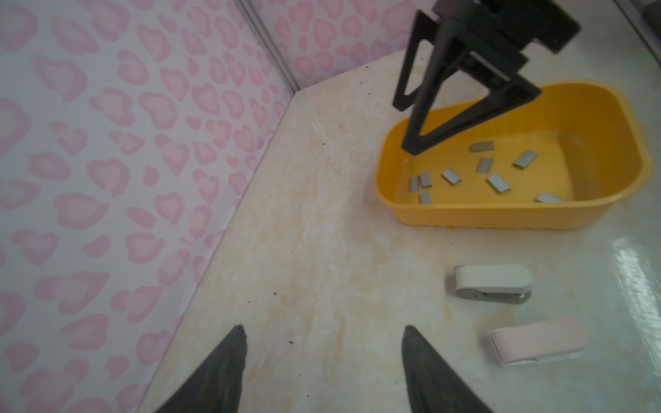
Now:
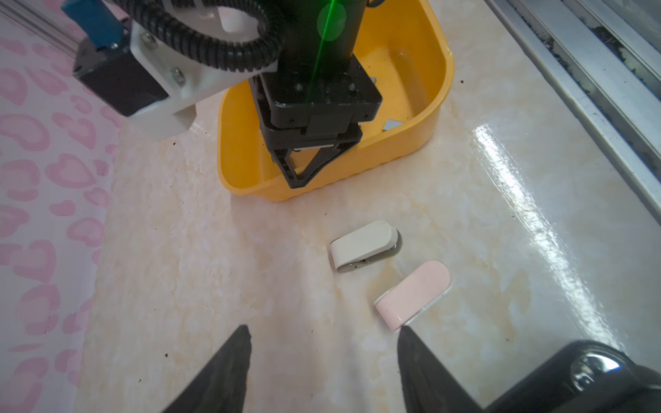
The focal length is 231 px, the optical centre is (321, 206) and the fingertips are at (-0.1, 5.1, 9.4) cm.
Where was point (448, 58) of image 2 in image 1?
[645, 161]
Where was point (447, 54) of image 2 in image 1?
[645, 157]
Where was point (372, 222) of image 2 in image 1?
[510, 264]
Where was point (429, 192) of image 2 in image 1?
[575, 266]
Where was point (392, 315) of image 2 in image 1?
[510, 349]
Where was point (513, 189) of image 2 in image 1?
out of view
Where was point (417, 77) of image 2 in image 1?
[589, 167]
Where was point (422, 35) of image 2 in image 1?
[611, 133]
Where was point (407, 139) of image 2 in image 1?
[565, 216]
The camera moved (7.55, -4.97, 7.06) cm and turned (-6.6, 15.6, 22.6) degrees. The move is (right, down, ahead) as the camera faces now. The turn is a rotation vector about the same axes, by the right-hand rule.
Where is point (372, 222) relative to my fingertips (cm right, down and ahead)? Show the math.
Same point in image 1: (510, 264)
Lens distortion: small
With the camera's turn undone = (510, 264) rotated by (6.6, -15.6, -22.6) degrees = (424, 177)
Disparity in x = 424 − 372 = 52 px
Pixels from centre = 424 − 321 = 103 px
Depth = (focal length × move right − pixels from centre × move ahead) / disparity = (231 × 7.55 − 103 × 7.06) / 52 = (1744.05 − 727.18) / 52 = 1016.87 / 52 = 19.6 cm
Right of the camera = (x − centre x) × depth / focal length = (372 − 321) × 19.6 / 231 = 4.3 cm
Down from the camera = (y − centre y) × depth / focal length = (222 − 206) × 19.6 / 231 = 1.4 cm
Offset = (right, down, depth) − fingertips = (4.3, 1.4, 19.6) − (-0.1, 5.1, 9.4) = (4.4, -3.7, 10.2) cm
Would closing now pinch that exact spot? no
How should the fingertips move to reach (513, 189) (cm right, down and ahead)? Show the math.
Same point in image 1: out of view, so can't triangulate
Estimated depth ≈ 19.2 cm
Right of the camera = (x − centre x) × depth / focal length = (513 − 321) × 19.2 / 231 = 16.0 cm
Down from the camera = (y − centre y) × depth / focal length = (189 − 206) × 19.2 / 231 = -1.4 cm
Offset = (right, down, depth) − fingertips = (16.0, -1.4, 19.2) − (-0.1, 5.1, 9.4) = (16.1, -6.5, 9.8) cm
Would closing now pinch that exact spot? no
